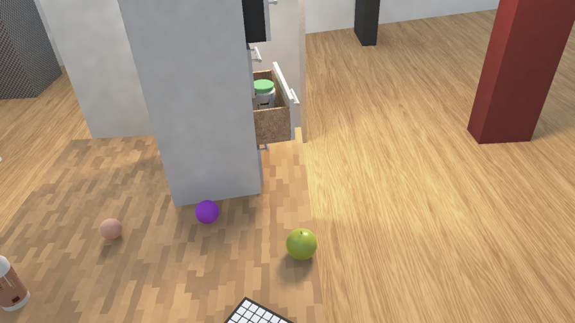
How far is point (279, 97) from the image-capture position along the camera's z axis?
1.219 meters

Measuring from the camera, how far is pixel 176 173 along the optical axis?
1.126 metres

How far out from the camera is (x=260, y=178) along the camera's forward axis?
121.9cm

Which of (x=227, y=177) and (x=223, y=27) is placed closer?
(x=223, y=27)

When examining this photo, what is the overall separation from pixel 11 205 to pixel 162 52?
1891 millimetres

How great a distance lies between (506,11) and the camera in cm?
215.5

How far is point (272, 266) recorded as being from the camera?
0.991m

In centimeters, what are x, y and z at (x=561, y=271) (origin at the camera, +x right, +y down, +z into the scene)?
(118.6, 47.7, 172.2)

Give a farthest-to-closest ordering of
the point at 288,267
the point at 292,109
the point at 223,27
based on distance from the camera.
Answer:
the point at 292,109
the point at 288,267
the point at 223,27

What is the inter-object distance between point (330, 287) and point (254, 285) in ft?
2.751

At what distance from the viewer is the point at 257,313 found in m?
0.868

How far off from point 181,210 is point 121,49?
736mm

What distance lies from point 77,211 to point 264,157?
0.604m

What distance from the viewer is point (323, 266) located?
5.903 ft

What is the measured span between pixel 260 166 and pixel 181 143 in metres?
0.247

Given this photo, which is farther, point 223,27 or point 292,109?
point 292,109

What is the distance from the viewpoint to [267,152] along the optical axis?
140.8cm

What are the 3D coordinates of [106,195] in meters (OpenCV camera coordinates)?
(-0.568, 0.108, 1.249)

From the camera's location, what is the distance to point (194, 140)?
1078 mm

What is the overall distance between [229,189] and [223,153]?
0.131 metres

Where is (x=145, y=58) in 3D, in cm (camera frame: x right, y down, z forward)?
(-33.3, -24.1, 93.0)

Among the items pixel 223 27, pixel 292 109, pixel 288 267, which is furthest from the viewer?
pixel 292 109

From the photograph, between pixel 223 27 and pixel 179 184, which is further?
pixel 179 184
